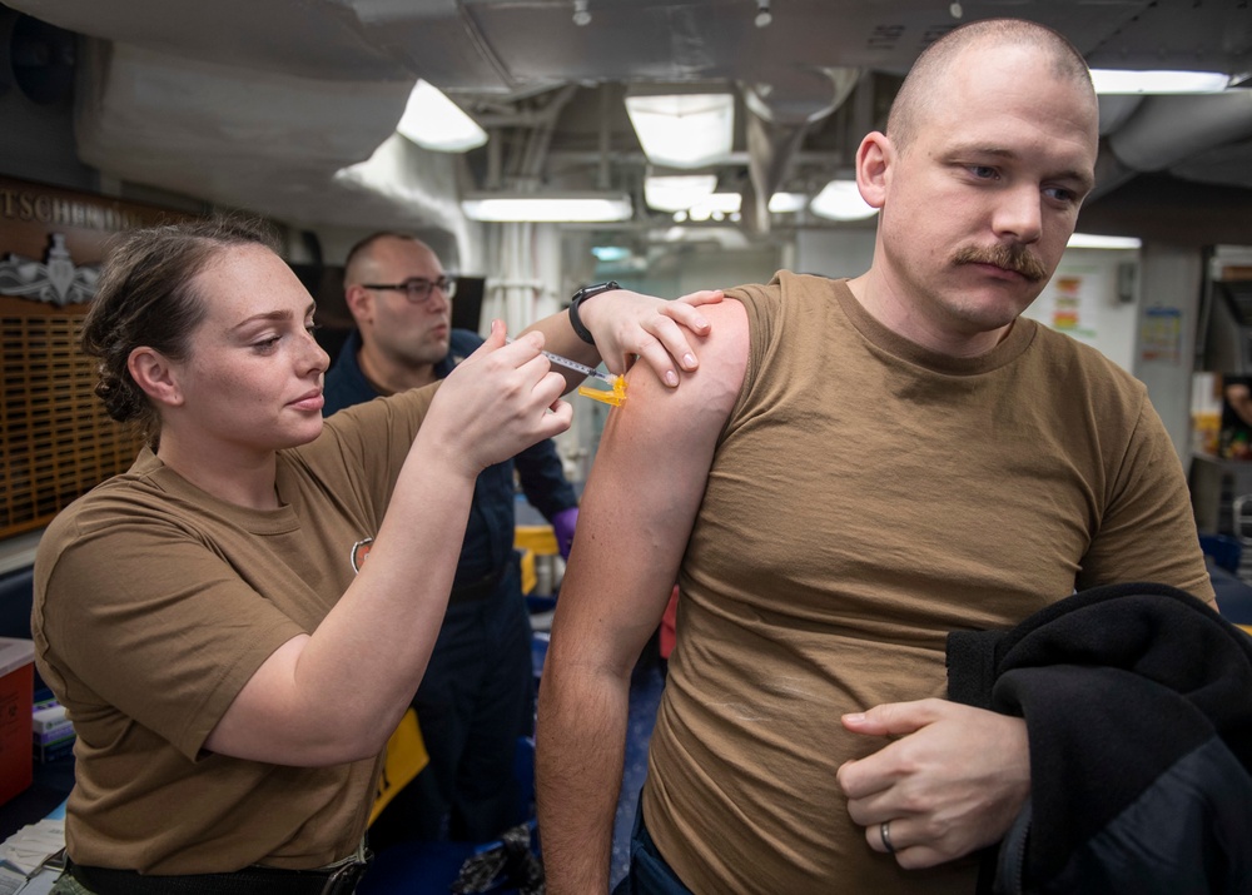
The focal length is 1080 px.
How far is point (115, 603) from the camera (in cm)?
98.9
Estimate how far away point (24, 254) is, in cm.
163.0
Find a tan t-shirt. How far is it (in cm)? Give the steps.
Position in the image: (198, 645)
Opposite edges: (134, 866), (329, 419)
Span in the image = √((329 − 134)² + (866 − 419)²) = 488 px
True span ≈ 46.9 cm
Distance = focal length × true span ÷ span in the image = 1080 × 46.9 ÷ 488 = 103.8 cm
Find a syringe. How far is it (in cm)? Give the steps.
Position in the image: (594, 374)
Opposite edges: (507, 338), (625, 398)
Span in the image = √((625 − 507)² + (398 − 338)²) = 132 px
True span ≈ 13.2 cm
Distance = focal length × true span ÷ span in the image = 1080 × 13.2 ÷ 132 = 108.0 cm
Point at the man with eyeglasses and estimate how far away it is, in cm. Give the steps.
Position in the image: (488, 572)
Opposite edges: (408, 237), (488, 838)
Span in the image = √((488 − 408)² + (838 − 237)²) = 606 px
True span ≈ 104.5 cm
Distance = focal length × true span ÷ span in the image = 1080 × 104.5 ÷ 606 = 186.2 cm
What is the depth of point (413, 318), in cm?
185.8
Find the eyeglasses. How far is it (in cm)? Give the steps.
Position in the image: (420, 288)
Opposite edges: (362, 287), (456, 288)
Span in the image = √((456 − 362)² + (288 − 287)²) = 94 px
True span ≈ 16.3 cm
Distance = focal length × true span ÷ span in the image = 1080 × 16.3 ÷ 94 = 187.3 cm
